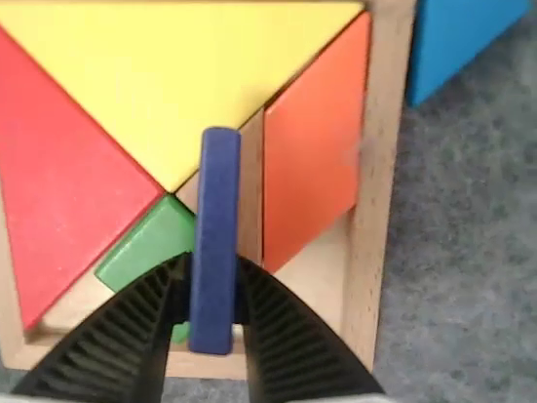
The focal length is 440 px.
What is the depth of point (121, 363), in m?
0.09
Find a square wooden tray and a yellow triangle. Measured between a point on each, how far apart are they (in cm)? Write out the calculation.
Square wooden tray: pixel (396, 120), depth ≈ 11.8 cm
Yellow triangle: pixel (176, 70), depth ≈ 12.1 cm
Difference in the image plane ≈ 6.0 cm
Depth difference = 12.1 - 11.8 = 0.3 cm
Distance = √(difference in the image plane² + depth difference²) = √(6.0² + 0.3²) = 6.0 cm
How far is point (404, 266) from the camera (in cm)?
14.2
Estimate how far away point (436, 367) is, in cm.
15.0
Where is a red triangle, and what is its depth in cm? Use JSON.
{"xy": [59, 197], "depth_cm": 13.6}
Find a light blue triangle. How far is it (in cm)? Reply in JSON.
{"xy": [465, 11], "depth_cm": 11.1}
